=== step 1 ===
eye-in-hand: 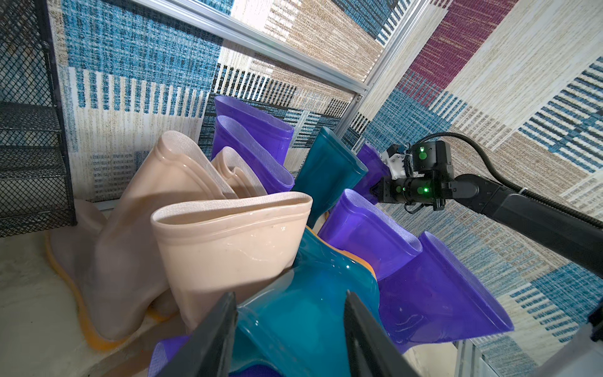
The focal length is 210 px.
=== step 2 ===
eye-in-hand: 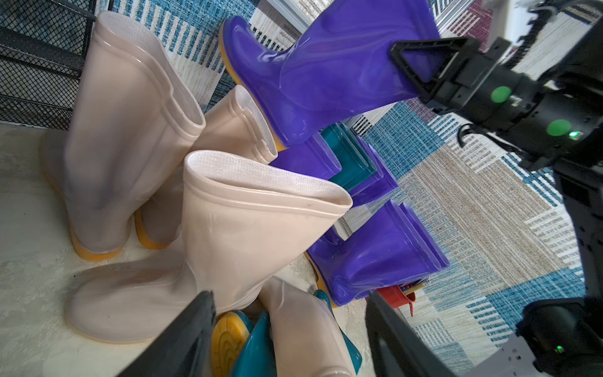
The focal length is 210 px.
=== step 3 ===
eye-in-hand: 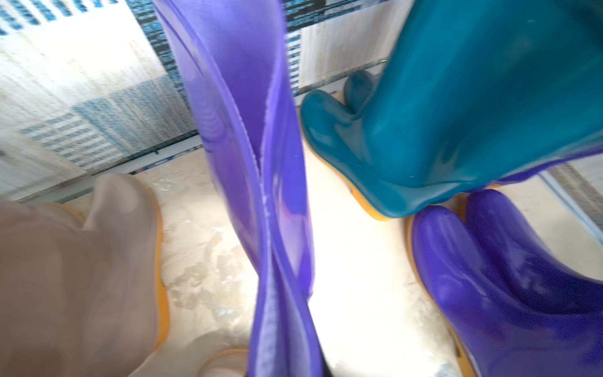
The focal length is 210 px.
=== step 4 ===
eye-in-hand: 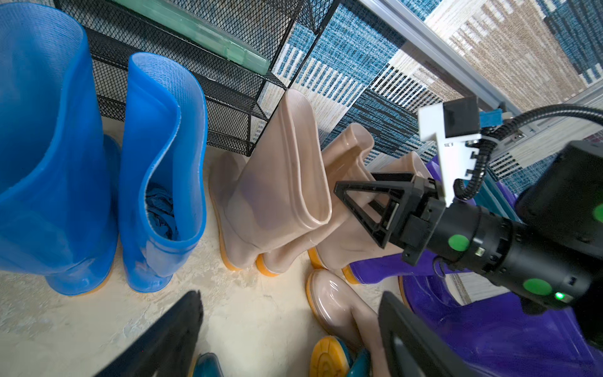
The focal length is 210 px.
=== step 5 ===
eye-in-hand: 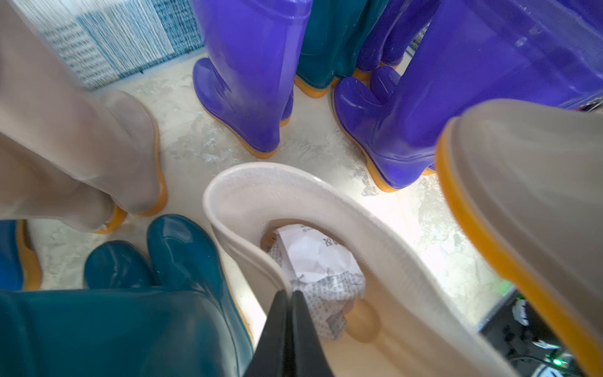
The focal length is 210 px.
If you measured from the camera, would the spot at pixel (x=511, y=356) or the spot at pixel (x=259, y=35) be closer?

the spot at pixel (x=259, y=35)

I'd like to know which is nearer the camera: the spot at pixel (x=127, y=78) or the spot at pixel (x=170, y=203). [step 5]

the spot at pixel (x=170, y=203)

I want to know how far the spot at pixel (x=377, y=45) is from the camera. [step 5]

It's roughly 41.8 centimeters from the lens.

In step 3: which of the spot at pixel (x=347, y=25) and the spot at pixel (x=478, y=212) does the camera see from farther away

Farther: the spot at pixel (x=347, y=25)

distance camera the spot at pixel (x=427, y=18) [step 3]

15.6 centimeters or so.

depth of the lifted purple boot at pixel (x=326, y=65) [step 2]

Approximately 30.8 centimeters.

